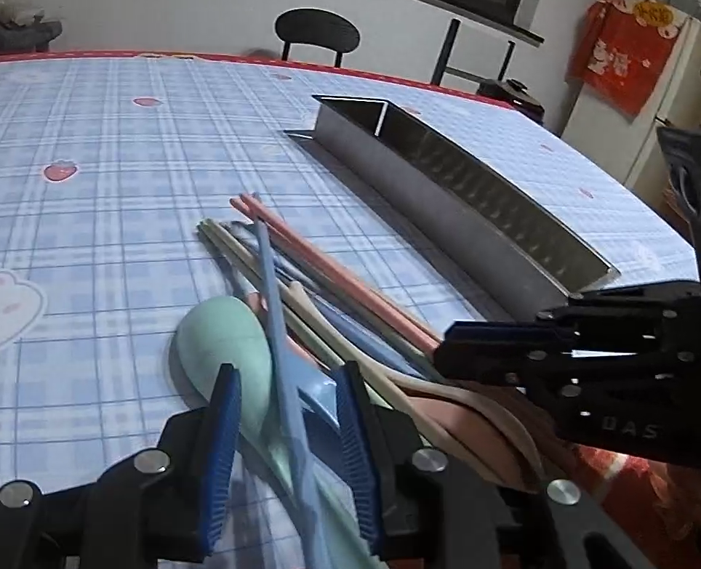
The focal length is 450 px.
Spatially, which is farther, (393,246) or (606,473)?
(393,246)

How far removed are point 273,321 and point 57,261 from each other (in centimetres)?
12.3

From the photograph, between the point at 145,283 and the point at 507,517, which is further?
the point at 145,283

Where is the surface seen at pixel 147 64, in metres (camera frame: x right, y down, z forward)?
(-0.250, -0.281, 0.476)

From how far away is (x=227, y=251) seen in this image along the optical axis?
235mm

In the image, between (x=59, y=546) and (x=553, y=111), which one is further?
(x=553, y=111)

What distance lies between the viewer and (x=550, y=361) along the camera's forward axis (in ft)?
0.52

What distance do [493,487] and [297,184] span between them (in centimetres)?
28.4

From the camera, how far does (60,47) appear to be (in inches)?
37.11

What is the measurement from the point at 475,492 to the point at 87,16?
4.535 ft

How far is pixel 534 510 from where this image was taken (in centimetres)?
7.0

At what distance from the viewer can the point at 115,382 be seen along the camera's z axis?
0.525 feet

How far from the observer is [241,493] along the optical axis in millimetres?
144

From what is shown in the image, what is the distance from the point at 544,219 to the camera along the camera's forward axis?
1.083ft

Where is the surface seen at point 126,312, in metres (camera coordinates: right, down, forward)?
(-0.103, 0.013, 0.188)

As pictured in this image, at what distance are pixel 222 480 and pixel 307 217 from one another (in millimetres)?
230

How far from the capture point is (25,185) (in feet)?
0.76

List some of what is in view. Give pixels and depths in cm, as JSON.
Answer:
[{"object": "black chair", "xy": [317, 31], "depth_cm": 112.6}, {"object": "mint spoon", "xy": [224, 347], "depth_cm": 16.4}]
